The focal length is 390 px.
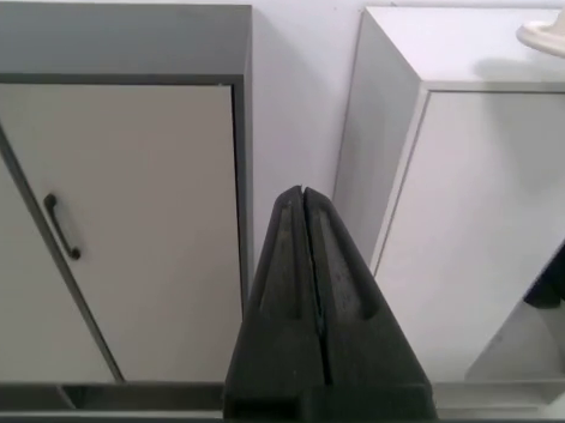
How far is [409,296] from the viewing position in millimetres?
671

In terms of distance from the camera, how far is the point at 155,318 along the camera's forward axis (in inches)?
27.32

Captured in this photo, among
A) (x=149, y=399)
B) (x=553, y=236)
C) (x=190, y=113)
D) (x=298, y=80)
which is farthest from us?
(x=149, y=399)

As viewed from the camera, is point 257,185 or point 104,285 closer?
point 104,285

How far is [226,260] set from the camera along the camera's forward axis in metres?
0.59

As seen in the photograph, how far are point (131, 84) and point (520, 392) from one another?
1159 millimetres

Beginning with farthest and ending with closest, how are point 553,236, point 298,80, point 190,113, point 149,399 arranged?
point 149,399, point 298,80, point 553,236, point 190,113

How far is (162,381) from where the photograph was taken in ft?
2.84

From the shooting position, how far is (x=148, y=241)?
1.841ft

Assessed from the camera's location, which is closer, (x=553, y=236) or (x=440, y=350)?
(x=553, y=236)

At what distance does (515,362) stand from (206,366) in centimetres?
72.2

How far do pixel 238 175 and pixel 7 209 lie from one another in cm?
31.7

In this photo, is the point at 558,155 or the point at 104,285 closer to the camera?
the point at 558,155

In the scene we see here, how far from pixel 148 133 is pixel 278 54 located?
35.6cm

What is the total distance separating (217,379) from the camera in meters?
0.86

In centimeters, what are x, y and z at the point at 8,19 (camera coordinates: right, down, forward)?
(-38.6, -27.1, 54.9)

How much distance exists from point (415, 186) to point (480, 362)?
0.66 meters

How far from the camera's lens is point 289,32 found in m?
0.68

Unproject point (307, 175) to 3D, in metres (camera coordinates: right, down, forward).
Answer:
(0.052, -0.079, 0.881)

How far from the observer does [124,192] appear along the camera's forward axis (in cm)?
50.1

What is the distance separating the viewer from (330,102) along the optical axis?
0.77 metres

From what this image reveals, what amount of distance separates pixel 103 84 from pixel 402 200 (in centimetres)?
37.8

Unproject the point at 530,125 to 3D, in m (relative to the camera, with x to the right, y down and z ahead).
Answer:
(0.278, -0.097, 0.455)
